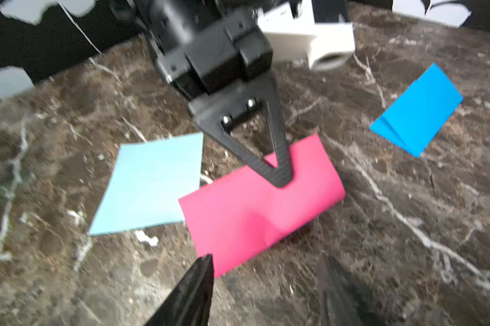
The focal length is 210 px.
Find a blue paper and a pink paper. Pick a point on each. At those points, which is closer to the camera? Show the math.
Blue paper: pixel (414, 119), depth ≈ 24.5 cm
Pink paper: pixel (241, 213), depth ≈ 15.0 cm
Comparison: 15.0 < 24.5
Answer: pink paper
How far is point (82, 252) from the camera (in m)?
0.220
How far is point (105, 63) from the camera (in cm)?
45.9
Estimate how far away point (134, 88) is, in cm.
38.7
